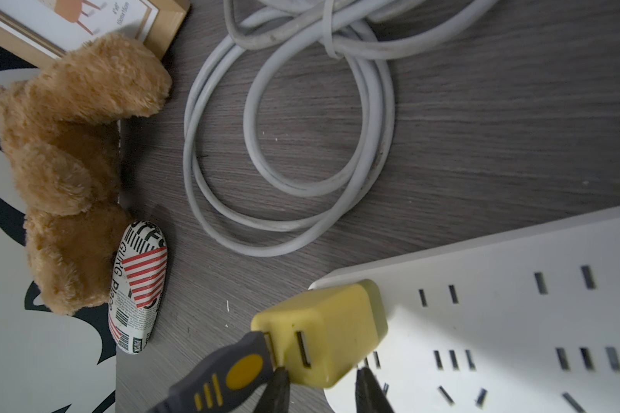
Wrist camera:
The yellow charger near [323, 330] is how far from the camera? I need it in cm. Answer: about 8.7 centimeters
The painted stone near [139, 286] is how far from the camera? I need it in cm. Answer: about 26.9 centimeters
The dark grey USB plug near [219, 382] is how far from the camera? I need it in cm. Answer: about 8.1 centimeters
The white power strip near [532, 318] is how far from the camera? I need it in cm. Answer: about 9.2 centimeters
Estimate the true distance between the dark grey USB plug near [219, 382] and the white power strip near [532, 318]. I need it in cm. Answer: about 10.9 centimeters
